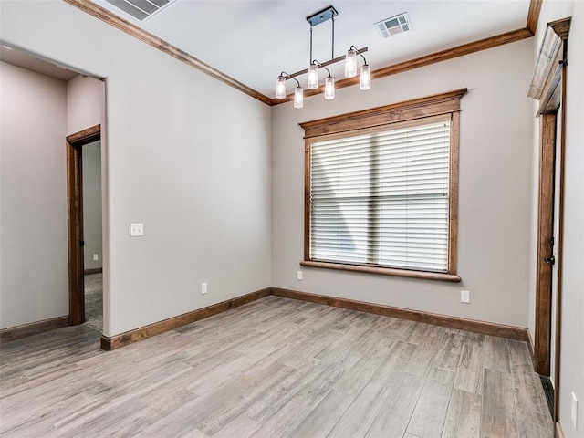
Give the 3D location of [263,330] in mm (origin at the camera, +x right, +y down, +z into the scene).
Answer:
(-306, 1192, 3242)

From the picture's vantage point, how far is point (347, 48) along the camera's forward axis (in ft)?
10.5

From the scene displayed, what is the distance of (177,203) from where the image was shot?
131 inches

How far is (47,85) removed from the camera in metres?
3.41

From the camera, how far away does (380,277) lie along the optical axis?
3.75 m

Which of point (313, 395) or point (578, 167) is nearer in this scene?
point (578, 167)

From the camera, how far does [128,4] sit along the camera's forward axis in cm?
252

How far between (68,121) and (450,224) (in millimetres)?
4458

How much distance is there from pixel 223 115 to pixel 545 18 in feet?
10.5

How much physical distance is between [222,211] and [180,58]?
177 centimetres

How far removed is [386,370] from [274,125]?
362cm

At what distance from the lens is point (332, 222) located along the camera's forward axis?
4.20 m

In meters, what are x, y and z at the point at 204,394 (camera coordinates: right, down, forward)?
(-0.59, 1.20, 2.07)

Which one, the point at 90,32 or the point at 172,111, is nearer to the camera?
the point at 90,32

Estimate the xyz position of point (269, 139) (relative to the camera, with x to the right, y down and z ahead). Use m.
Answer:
(-0.34, -1.22, 4.65)

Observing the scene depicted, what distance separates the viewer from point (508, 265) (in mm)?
2994

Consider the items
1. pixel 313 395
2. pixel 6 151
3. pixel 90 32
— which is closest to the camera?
pixel 313 395

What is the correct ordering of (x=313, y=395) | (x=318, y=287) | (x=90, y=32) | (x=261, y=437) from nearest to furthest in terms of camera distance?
1. (x=261, y=437)
2. (x=313, y=395)
3. (x=90, y=32)
4. (x=318, y=287)

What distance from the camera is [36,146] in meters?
3.31

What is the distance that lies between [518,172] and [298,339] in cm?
268

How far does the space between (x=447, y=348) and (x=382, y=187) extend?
73.9 inches

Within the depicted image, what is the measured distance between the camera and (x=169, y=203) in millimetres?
3232

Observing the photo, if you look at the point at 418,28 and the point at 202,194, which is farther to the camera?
the point at 202,194
